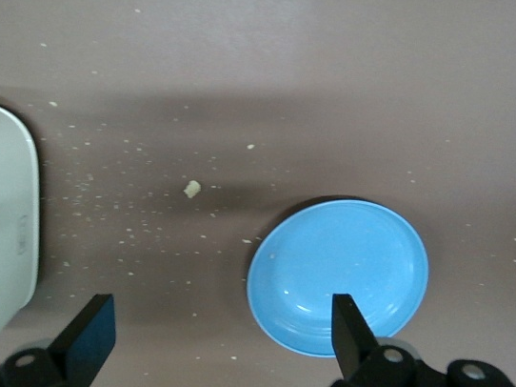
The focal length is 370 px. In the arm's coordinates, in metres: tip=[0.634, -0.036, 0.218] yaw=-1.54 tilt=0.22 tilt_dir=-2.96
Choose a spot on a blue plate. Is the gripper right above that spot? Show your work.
Blue plate: at (355, 248)
Going straight down, the gripper lands at: (229, 156)
Gap right in the picture ≈ 0.136 m
Gap up in the picture ≈ -0.108 m
Picture right, in the arm's axes = (cos(yaw), sin(yaw)) = (cos(-1.54), sin(-1.54)) = (0.031, -1.000)
Picture up, in the arm's axes = (-sin(yaw), cos(yaw)) = (1.000, 0.031)
Move = gap right * picture right + gap up * picture up = 0.136 * (0.031, -1.000) + (-0.108) * (1.000, 0.031) = (-0.104, -0.139) m
Target = tip + move = (0.634, -0.036) + (-0.104, -0.139) = (0.530, -0.175) m
Length of the move = sqrt((-0.104)^2 + (-0.139)^2) = 0.174 m
Lined up (within 0.02 m)? 0.174 >= 0.02, so no
